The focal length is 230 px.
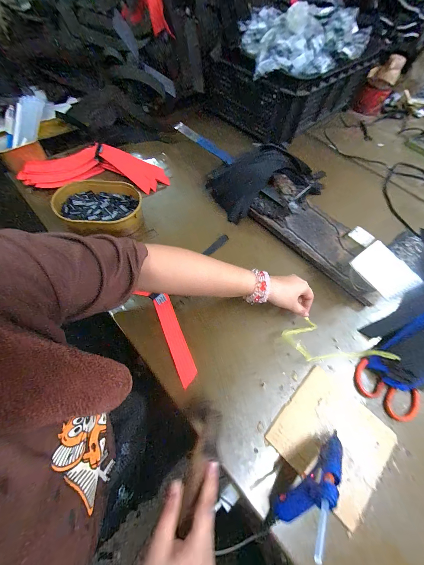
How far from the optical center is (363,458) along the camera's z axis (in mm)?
359

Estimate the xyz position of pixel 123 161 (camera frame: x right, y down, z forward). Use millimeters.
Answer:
(-239, -331, 621)

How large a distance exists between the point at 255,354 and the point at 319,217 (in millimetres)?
377

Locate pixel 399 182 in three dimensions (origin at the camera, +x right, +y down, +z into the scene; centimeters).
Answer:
(55.4, -29.6, 67.6)

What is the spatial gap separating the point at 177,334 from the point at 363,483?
14.40 inches

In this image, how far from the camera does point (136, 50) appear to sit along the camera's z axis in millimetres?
678

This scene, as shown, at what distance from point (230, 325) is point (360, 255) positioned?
27.7cm

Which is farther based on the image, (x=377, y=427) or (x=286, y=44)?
(x=286, y=44)

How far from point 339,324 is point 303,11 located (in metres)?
0.689

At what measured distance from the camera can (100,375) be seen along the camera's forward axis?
0.807ft

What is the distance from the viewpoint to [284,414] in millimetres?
384

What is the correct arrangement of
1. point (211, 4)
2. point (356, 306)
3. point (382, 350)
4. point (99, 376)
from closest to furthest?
point (99, 376)
point (382, 350)
point (356, 306)
point (211, 4)

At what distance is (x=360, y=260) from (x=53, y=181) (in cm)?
74.6

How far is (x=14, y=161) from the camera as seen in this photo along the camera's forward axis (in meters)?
0.577

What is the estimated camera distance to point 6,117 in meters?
0.596

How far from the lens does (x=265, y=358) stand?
0.433 m

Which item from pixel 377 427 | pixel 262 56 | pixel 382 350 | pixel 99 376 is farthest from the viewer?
pixel 262 56

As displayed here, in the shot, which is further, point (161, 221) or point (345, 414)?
point (161, 221)

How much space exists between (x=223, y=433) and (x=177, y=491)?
115 mm

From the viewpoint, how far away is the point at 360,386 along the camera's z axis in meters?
0.409

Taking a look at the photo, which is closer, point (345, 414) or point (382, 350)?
point (345, 414)

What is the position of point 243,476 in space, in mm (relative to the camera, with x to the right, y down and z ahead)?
(48, 291, 341)

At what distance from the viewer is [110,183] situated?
0.554m
